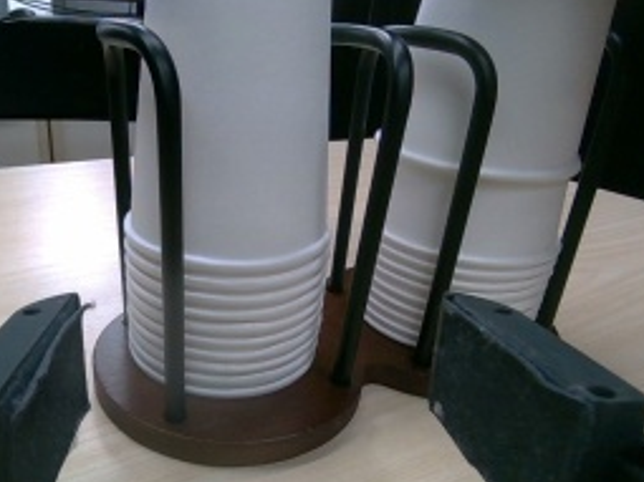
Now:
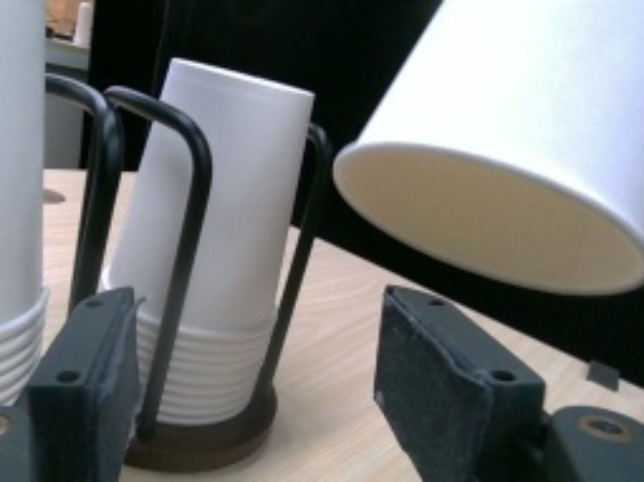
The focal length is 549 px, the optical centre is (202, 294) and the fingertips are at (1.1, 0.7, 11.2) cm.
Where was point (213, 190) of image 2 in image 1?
[495, 108]
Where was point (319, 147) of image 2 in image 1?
[616, 51]
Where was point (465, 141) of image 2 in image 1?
out of view
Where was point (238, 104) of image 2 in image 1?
[524, 11]
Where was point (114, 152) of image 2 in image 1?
[406, 75]
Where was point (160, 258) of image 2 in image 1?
[440, 183]
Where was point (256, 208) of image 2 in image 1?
[544, 122]
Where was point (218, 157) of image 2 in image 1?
[501, 72]
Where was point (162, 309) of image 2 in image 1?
[441, 238]
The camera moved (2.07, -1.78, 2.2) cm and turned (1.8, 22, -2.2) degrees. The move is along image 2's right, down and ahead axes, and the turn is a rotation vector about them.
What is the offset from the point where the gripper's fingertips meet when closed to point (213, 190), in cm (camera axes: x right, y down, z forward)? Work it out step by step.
In image 1: (495, 108)
Lens distortion: small
Corrected for the turn = (495, 108) rotated by (-1.8, -22, 2.2) degrees = (265, 153)
Shift in x = 265 - 213 = 52 px
Pixels from centre = 265 - 202 = 63 px
Depth = (focal length * move right - pixels from centre * move ahead) / shift = (549 * 2.07 - 63 * 2.2) / 52 = (1136.43 - 138.6) / 52 = 997.83 / 52 = 19.2 cm
Right of the camera = (x - centre x) * depth / focal length = (213 - 202) * 19.2 / 549 = 0.4 cm
Down from the camera = (y - centre y) * depth / focal length = (190 - 294) * 19.2 / 549 = -3.6 cm
From the fingertips = (right, down, depth) - fingertips = (0.4, -3.6, 19.2) - (1.1, 0.7, 11.2) = (-0.7, -4.3, 8.0) cm
Is that point where the fingertips would close? no
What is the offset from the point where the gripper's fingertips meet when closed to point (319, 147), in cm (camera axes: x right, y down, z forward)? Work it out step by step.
In image 1: (616, 51)
Lens distortion: small, but the shift is too small to rely on once the turn is undone
Depth ≈ 21.7 cm
Right of the camera = (x - centre x) * depth / focal length = (319 - 202) * 21.7 / 549 = 4.6 cm
Down from the camera = (y - centre y) * depth / focal length = (147 - 294) * 21.7 / 549 = -5.8 cm
From the fingertips = (right, down, depth) - fingertips = (4.6, -5.8, 21.7) - (1.1, 0.7, 11.2) = (3.5, -6.5, 10.5) cm
Is that point where the fingertips would close? no
